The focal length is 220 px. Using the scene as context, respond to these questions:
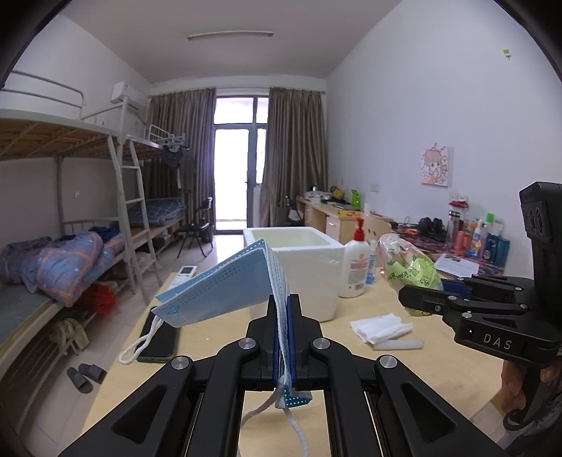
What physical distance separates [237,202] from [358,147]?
2.313 meters

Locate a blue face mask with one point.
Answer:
[224,285]

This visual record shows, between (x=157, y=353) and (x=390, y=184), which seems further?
(x=390, y=184)

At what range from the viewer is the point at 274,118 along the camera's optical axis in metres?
3.297

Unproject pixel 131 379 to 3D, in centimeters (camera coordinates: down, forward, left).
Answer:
(20.8, 22.4, 23.3)

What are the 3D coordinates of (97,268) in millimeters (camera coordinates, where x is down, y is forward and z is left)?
(160, 1071, 1265)

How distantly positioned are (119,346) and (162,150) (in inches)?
91.78

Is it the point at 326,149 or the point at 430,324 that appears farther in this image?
the point at 326,149

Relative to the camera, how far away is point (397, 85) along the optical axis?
143.4 cm

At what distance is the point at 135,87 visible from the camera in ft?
7.459

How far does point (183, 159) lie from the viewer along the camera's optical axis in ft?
9.604

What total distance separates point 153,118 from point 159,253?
2.530m

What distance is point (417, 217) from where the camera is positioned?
149.9 cm

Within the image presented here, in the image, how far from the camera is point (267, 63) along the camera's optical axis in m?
2.674

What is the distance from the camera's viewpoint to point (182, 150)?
101.90 inches

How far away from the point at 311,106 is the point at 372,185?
2.183 m

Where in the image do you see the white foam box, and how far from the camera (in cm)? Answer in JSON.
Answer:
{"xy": [305, 256], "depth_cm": 36.4}

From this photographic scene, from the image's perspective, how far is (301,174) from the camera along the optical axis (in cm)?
361.9
